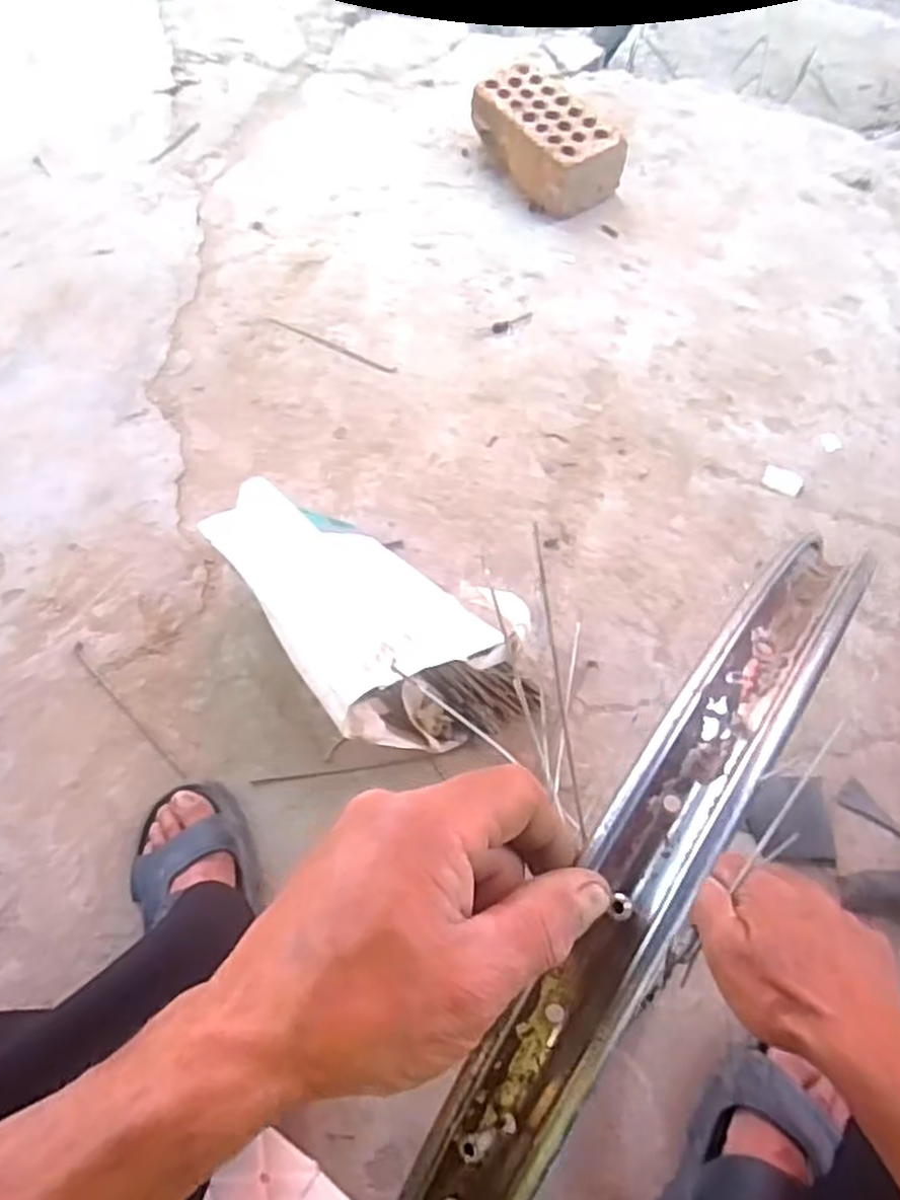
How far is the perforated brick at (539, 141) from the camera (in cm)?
110.5
